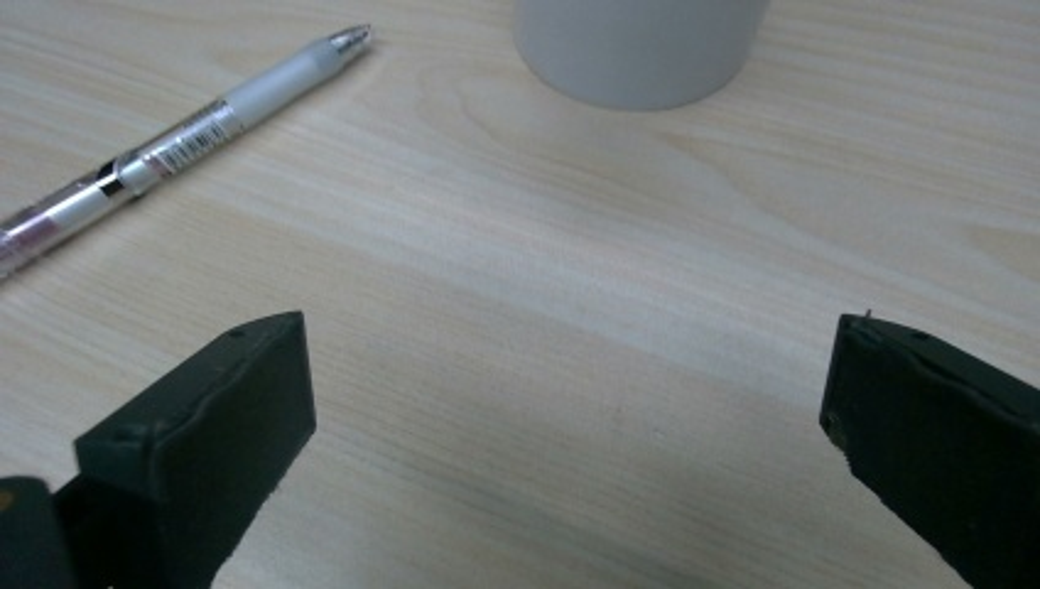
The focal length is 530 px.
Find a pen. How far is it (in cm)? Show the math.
Location: (185, 131)
Edge pixels: (170, 128), (193, 166)
Apparent span = √((193 - 170)² + (166 - 128)²) = 44 px
Actual span ≈ 1.3 cm
Depth = focal length · actual span / apparent span = 530 · 1.3 / 44 = 15.7 cm
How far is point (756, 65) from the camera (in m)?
0.177
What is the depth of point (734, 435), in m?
0.128
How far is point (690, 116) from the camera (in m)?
0.169
